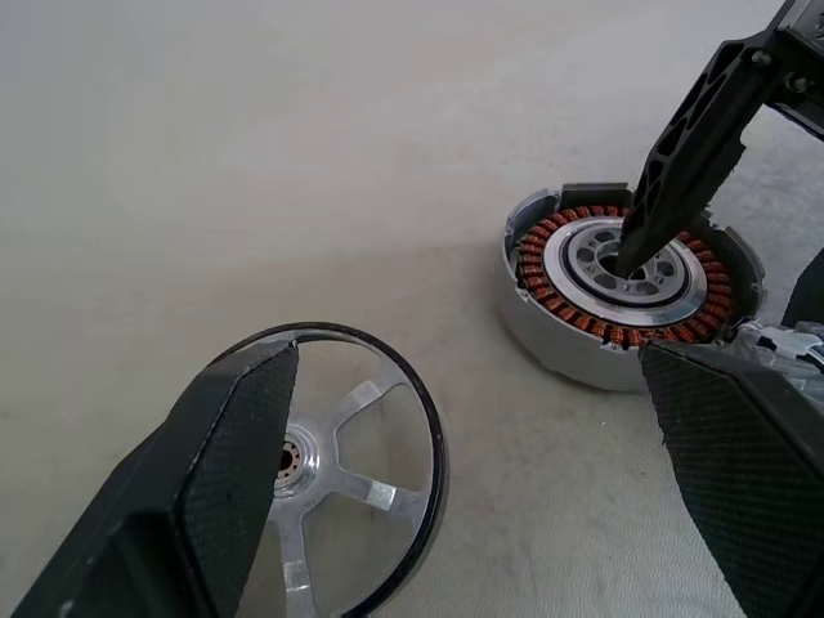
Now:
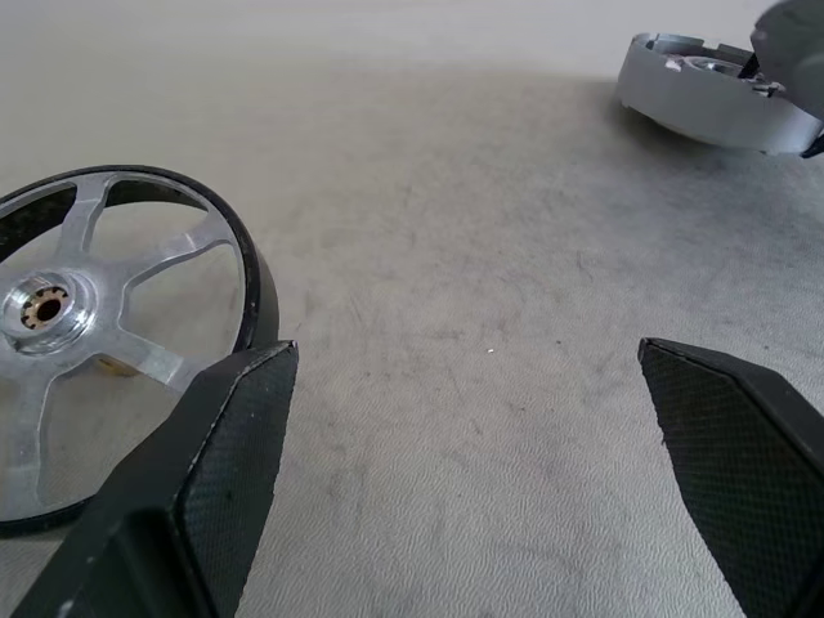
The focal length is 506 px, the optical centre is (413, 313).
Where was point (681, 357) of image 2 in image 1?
on the gripper
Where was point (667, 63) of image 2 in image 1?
moved
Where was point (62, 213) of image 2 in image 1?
hidden
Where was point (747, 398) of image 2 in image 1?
on the gripper
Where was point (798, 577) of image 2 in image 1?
on the gripper
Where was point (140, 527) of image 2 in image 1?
on the gripper
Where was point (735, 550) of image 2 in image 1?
on the gripper
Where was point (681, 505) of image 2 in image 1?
hidden
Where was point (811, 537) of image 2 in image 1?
on the gripper
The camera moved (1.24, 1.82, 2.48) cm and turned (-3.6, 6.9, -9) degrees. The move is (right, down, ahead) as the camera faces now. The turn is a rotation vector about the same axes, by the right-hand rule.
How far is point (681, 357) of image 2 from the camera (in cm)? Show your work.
Match in image 1: it moves with the camera, so can't triangulate
Estimated depth ≈ 8.1 cm
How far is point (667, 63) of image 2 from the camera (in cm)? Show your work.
Match in image 1: it moved, so can't triangulate
Estimated depth ≈ 14.8 cm
